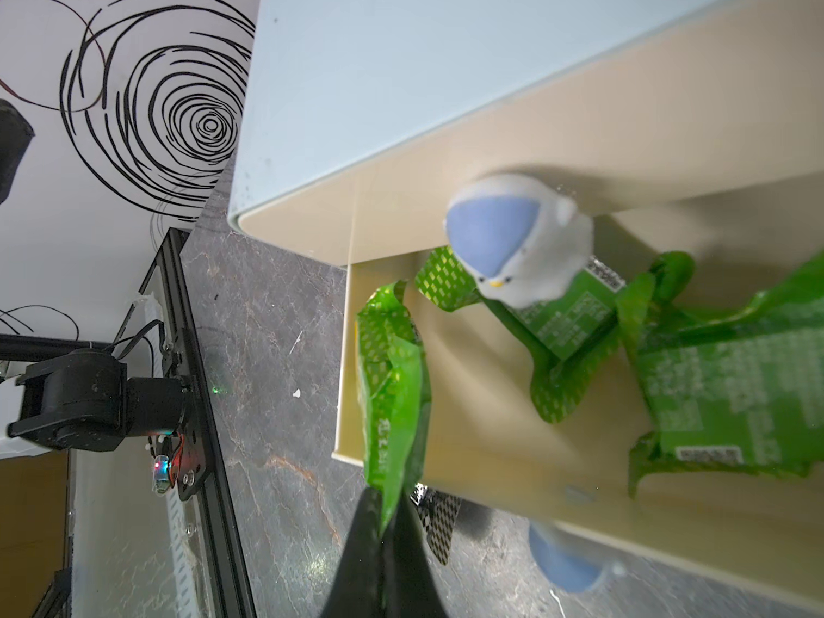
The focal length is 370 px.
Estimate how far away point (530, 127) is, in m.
0.063
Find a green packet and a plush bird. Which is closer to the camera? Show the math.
Green packet: at (390, 351), depth ≈ 10.6 cm
Plush bird: at (517, 229), depth ≈ 7.0 cm
Compare the depths: 7.0 < 10.6
Closer: plush bird
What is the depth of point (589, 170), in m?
0.073
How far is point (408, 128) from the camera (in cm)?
6.8
